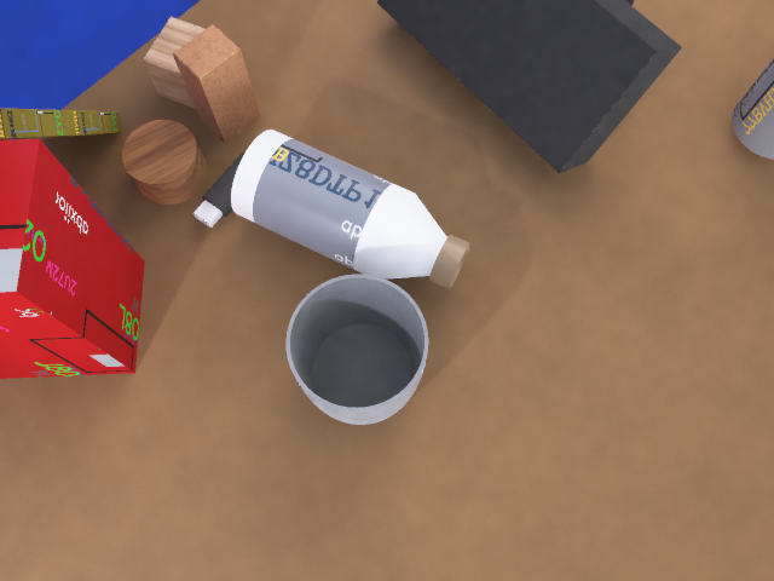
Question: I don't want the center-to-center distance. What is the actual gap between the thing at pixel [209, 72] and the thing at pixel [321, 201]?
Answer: 1.5 inches

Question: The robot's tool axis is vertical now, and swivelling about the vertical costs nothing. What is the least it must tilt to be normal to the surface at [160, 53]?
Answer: 0°

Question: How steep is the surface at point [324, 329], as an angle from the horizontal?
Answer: 82°

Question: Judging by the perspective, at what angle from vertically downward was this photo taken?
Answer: 20°

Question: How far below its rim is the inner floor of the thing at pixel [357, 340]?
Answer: 2.6 inches

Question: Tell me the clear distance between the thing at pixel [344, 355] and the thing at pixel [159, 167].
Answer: 5.1 inches

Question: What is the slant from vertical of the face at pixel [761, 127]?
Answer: 0°

